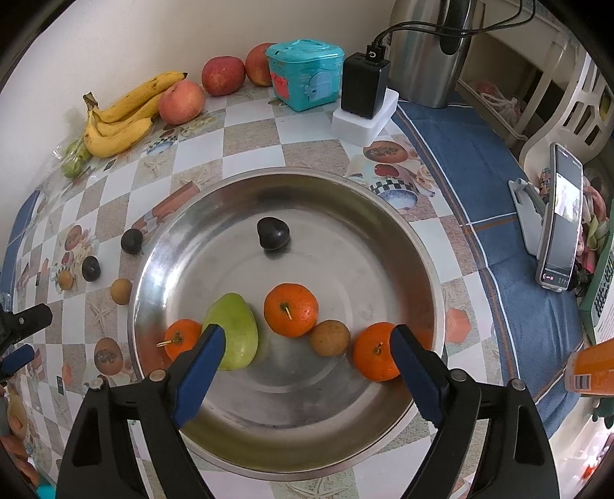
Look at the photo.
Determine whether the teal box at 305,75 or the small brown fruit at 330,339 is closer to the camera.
the small brown fruit
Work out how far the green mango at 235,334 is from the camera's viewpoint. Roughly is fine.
I'd say 14 cm.
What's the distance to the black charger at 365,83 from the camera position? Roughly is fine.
The black charger at 365,83 sits about 17 cm away.
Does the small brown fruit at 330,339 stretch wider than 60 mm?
no
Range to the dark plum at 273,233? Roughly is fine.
The camera is 18 cm from the dark plum at 273,233.
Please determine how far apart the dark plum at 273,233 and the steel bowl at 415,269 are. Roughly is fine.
approx 11 cm
